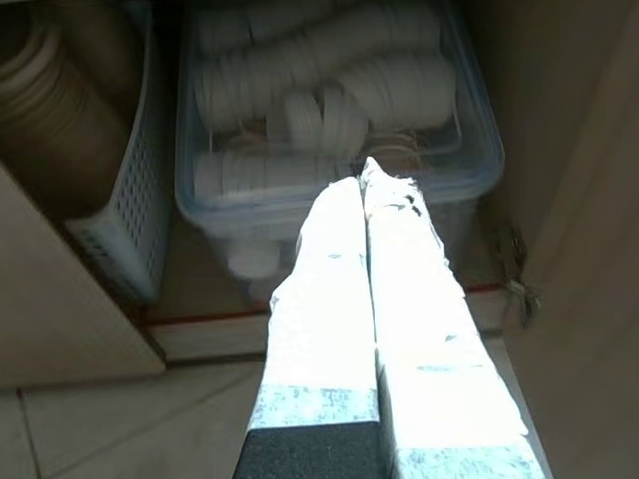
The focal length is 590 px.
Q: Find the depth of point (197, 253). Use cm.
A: 75.0 cm.
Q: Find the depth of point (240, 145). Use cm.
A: 58.7 cm.
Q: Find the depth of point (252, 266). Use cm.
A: 62.9 cm.
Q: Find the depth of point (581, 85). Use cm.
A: 41.0 cm.
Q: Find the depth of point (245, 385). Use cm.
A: 75.3 cm.
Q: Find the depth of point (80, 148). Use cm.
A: 57.9 cm.
